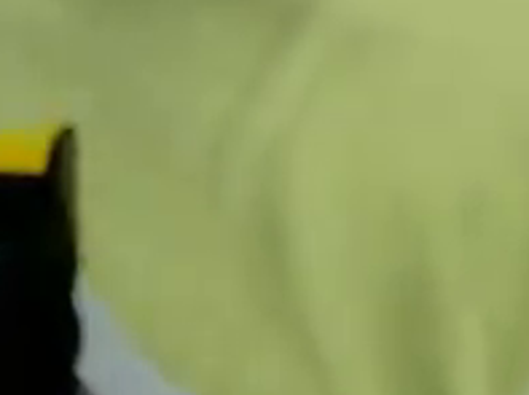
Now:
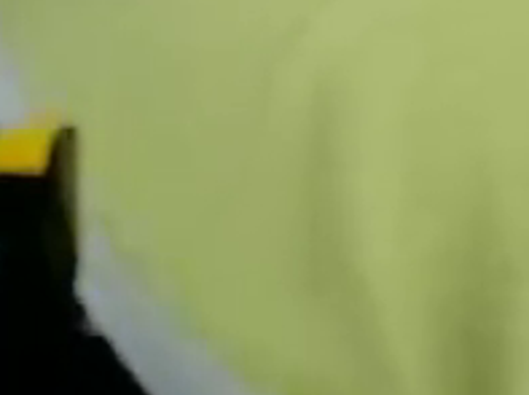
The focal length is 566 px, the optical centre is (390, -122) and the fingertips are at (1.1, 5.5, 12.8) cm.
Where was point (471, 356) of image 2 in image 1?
[420, 390]
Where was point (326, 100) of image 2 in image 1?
[272, 162]
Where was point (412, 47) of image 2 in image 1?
[346, 113]
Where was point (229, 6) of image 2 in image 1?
[181, 83]
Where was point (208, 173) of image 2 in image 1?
[171, 230]
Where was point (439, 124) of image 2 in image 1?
[374, 184]
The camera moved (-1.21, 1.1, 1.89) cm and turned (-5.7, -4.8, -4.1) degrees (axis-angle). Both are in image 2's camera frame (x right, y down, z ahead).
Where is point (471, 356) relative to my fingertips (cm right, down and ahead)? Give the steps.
In image 1: (420, 390)
Lens distortion: too large to triangulate
Estimated depth ≈ 10.4 cm
Right of the camera ≈ 2.0 cm
Down from the camera ≈ 12.1 cm
Offset = (right, down, depth) - fingertips = (2.0, 12.1, 10.4) - (1.1, 5.5, 12.8) = (0.9, 6.6, -2.4) cm
If I closed now, would that point be between the fingertips? no
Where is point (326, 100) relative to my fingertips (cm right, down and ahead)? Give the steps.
In image 1: (272, 162)
Lens distortion: too large to triangulate
Estimated depth ≈ 16.7 cm
Right of the camera ≈ -2.0 cm
Down from the camera ≈ 6.9 cm
Offset = (right, down, depth) - fingertips = (-2.0, 6.9, 16.7) - (1.1, 5.5, 12.8) = (-3.1, 1.4, 3.9) cm
If I closed now, would that point be between the fingertips? no
